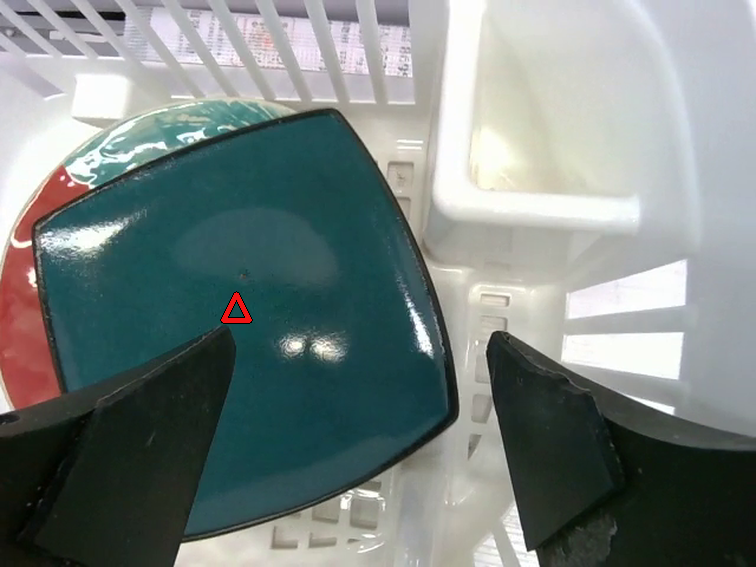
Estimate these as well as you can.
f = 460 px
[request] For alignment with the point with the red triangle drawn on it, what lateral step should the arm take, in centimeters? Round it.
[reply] 6 cm to the left
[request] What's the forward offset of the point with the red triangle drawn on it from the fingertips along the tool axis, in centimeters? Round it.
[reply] 5 cm
